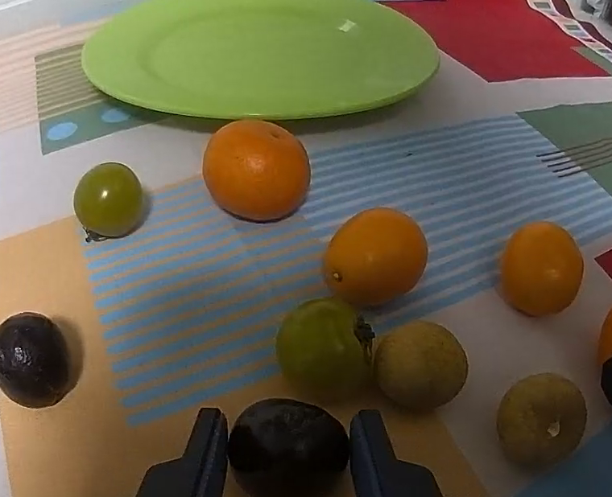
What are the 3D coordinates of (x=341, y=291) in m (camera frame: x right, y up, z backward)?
(0.011, -0.013, -0.155)

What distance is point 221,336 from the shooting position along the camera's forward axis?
15.4 centimetres

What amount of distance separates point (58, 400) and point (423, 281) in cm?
13.1

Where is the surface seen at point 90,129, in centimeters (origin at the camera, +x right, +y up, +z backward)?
(-11.1, 6.4, -23.5)

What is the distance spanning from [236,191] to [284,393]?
73mm

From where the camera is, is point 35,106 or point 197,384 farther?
point 35,106

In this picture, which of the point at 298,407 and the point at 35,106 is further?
the point at 35,106

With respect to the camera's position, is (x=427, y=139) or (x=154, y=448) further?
(x=427, y=139)

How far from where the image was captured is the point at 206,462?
3.57 inches

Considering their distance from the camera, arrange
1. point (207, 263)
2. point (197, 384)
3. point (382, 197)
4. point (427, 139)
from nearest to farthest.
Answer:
point (197, 384) → point (207, 263) → point (382, 197) → point (427, 139)

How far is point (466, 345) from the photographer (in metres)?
0.158

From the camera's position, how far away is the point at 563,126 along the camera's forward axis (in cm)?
27.6

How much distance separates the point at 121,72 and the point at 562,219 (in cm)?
23.9

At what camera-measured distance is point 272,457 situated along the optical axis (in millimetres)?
103

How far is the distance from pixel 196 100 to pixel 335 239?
0.117 m

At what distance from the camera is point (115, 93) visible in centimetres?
22.2

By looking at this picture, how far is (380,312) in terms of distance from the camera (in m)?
0.165

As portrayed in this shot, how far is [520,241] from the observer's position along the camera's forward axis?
160mm

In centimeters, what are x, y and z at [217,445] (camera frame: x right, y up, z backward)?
(-1.9, -4.1, -9.7)

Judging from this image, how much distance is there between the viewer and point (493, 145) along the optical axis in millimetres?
248

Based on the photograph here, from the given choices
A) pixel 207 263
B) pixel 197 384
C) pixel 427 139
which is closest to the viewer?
pixel 197 384

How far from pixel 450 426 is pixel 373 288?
4.9 centimetres

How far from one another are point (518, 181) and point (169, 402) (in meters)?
0.189
